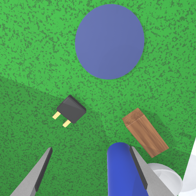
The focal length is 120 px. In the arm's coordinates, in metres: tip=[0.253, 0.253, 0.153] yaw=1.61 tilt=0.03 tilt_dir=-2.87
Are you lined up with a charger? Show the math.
Charger: at (70, 110)
Going straight down, the gripper lands at: (91, 109)
Gap right in the picture ≈ -0.033 m
Gap up in the picture ≈ 0.004 m
Picture right, in the arm's axes = (cos(yaw), sin(yaw)) = (cos(1.61), sin(1.61)) = (-0.039, 0.999)
Picture up, in the arm's axes = (-sin(yaw), cos(yaw)) = (-0.999, -0.039)
Move = gap right × picture right + gap up × picture up = -0.033 × (-0.039, 0.999) + 0.004 × (-0.999, -0.039) = (-0.003, -0.033) m
New position = tip + move = (0.253, 0.253) + (-0.003, -0.033) = (0.250, 0.220) m
Length of the move = √((-0.003)² + (-0.033)²) = 0.033 m
Lined up (within 0.02 m)? 0.033 ≥ 0.02, so no
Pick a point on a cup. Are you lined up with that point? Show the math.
Cup: at (123, 172)
Going straight down, the gripper lands at: (91, 109)
Gap right in the picture ≈ 0.042 m
Gap up in the picture ≈ -0.063 m
Picture right, in the arm's axes = (cos(yaw), sin(yaw)) = (cos(1.61), sin(1.61)) = (-0.039, 0.999)
Picture up, in the arm's axes = (-sin(yaw), cos(yaw)) = (-0.999, -0.039)
Move = gap right × picture right + gap up × picture up = 0.042 × (-0.039, 0.999) + (-0.063) × (-0.999, -0.039) = (0.061, 0.044) m
New position = tip + move = (0.253, 0.253) + (0.061, 0.044) = (0.314, 0.297) m
Length of the move = √(0.061² + 0.044²) = 0.075 m
Lined up (within 0.02 m)? 0.075 ≥ 0.02, so no
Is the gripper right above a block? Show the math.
Block: at (144, 132)
Going straight down, the gripper lands at: (91, 109)
Gap right in the picture ≈ 0.083 m
Gap up in the picture ≈ -0.028 m
Picture right, in the arm's axes = (cos(yaw), sin(yaw)) = (cos(1.61), sin(1.61)) = (-0.039, 0.999)
Picture up, in the arm's axes = (-sin(yaw), cos(yaw)) = (-0.999, -0.039)
Move = gap right × picture right + gap up × picture up = 0.083 × (-0.039, 0.999) + (-0.028) × (-0.999, -0.039) = (0.025, 0.084) m
New position = tip + move = (0.253, 0.253) + (0.025, 0.084) = (0.278, 0.337) m
Length of the move = √(0.025² + 0.084²) = 0.088 m
Lined up (within 0.02 m)? 0.088 ≥ 0.02, so no
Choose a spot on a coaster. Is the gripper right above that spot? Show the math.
Coaster: at (109, 41)
Going straight down, the gripper lands at: (91, 109)
Gap right in the picture ≈ 0.027 m
Gap up in the picture ≈ 0.104 m
Picture right, in the arm's axes = (cos(yaw), sin(yaw)) = (cos(1.61), sin(1.61)) = (-0.039, 0.999)
Picture up, in the arm's axes = (-sin(yaw), cos(yaw)) = (-0.999, -0.039)
Move = gap right × picture right + gap up × picture up = 0.027 × (-0.039, 0.999) + 0.104 × (-0.999, -0.039) = (-0.105, 0.023) m
New position = tip + move = (0.253, 0.253) + (-0.105, 0.023) = (0.148, 0.276) m
Length of the move = √((-0.105)² + 0.023²) = 0.107 m
Lined up (within 0.02 m)? 0.107 ≥ 0.02, so no
